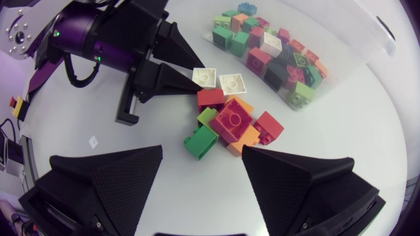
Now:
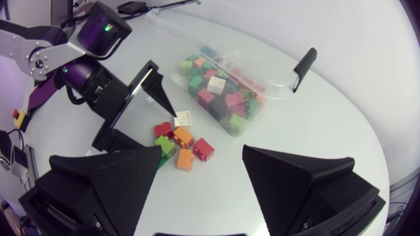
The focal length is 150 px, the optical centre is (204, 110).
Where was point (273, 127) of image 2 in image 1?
[330, 102]
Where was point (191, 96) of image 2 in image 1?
[237, 56]
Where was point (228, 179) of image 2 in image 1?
hidden
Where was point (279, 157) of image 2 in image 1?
on the gripper
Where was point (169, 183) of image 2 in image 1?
[217, 180]
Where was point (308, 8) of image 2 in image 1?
out of view
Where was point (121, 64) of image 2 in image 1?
hidden
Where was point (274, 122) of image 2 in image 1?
[330, 96]
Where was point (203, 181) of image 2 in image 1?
hidden
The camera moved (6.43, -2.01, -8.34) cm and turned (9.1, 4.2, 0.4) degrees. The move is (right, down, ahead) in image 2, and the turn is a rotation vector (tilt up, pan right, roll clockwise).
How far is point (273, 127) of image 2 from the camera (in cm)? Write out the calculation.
Same point in image 1: (330, 102)
Lens distortion: too large to triangulate
Estimated depth: about 30.1 cm
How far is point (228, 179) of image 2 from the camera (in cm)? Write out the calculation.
Same point in image 1: hidden, so can't triangulate
Estimated depth: about 23.9 cm
